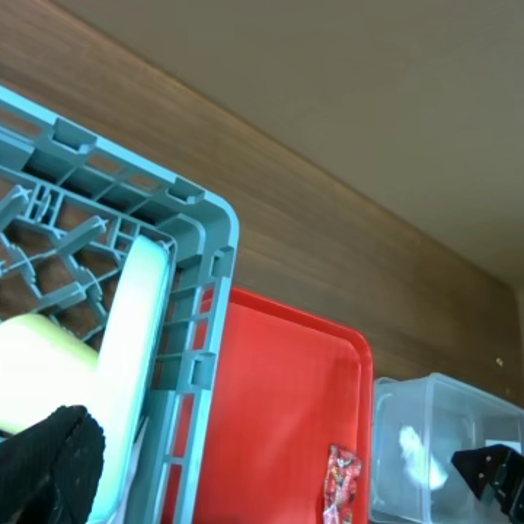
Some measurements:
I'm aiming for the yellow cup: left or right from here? left
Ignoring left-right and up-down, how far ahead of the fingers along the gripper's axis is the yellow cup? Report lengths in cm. 16.4
